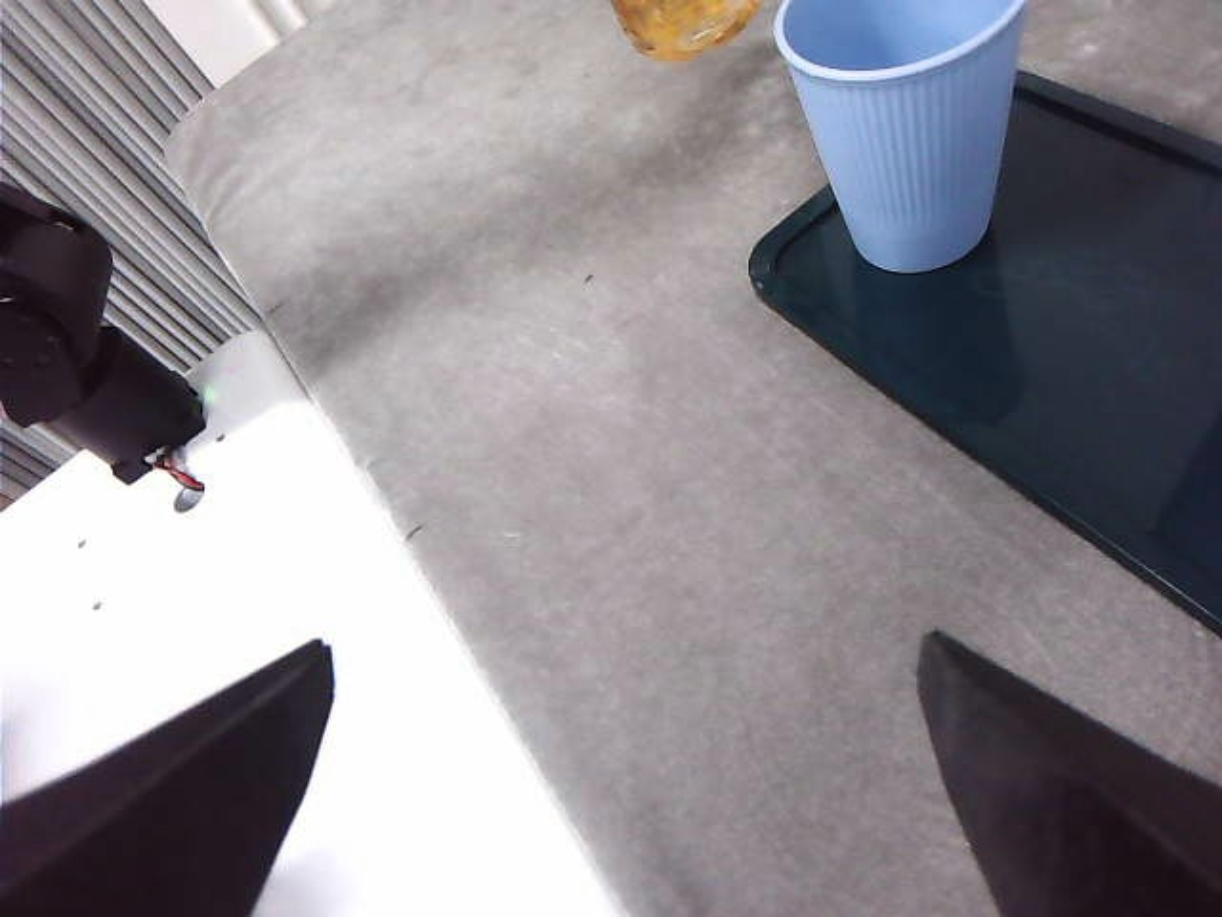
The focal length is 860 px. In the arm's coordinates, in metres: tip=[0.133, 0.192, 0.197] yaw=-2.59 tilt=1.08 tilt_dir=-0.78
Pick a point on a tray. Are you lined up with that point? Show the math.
Tray: at (1058, 352)
Where the gripper would land if lowered vertically: (859, 903)
Error right in the picture ≈ 0.103 m
Error up in the picture ≈ 0.176 m
Picture right, in the arm's axes = (cos(yaw), sin(yaw)) = (cos(-2.59), sin(-2.59)) = (-0.852, -0.524)
Picture up, in the arm's axes = (-sin(yaw), cos(yaw)) = (0.524, -0.852)
Move = error right * picture right + error up * picture up = 0.103 * (-0.852, -0.524) + 0.176 * (0.524, -0.852) = (0.004, -0.204) m
Target = tip + move = (0.133, 0.192) + (0.004, -0.204) = (0.137, -0.012) m
Length of the move = sqrt(0.004^2 + (-0.204)^2) = 0.204 m
Lined up (within 0.02 m)? 0.204 >= 0.02, so no
